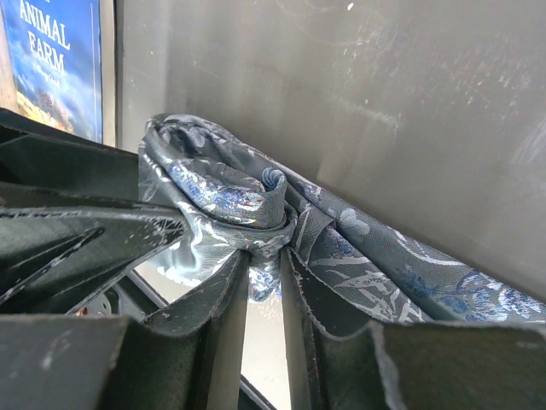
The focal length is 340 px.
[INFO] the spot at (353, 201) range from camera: 13 centimeters
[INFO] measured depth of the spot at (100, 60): 19 centimeters
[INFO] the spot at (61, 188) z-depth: 15 centimeters
